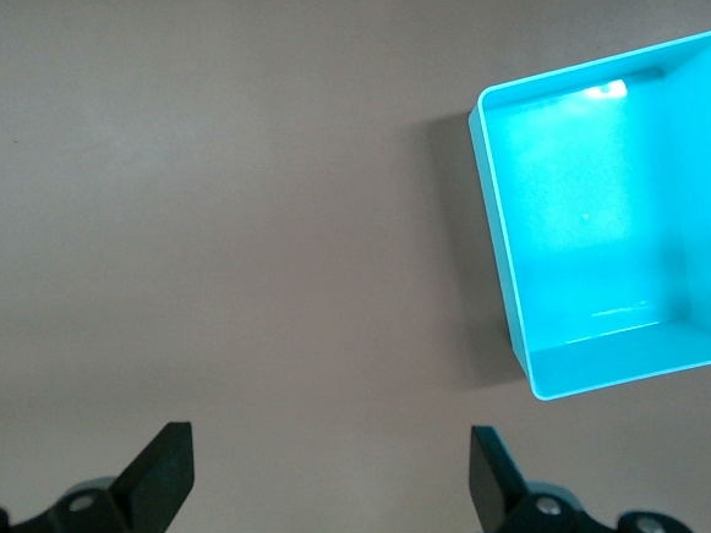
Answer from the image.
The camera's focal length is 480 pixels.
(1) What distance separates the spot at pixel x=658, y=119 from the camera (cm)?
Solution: 52.3 cm
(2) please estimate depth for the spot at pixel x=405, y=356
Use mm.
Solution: 588 mm
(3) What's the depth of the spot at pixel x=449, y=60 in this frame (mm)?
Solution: 523 mm
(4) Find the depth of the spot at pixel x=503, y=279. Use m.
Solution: 0.533 m
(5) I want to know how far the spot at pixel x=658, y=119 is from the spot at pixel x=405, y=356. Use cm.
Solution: 40.2 cm
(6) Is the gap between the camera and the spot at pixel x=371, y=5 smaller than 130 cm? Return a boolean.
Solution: true
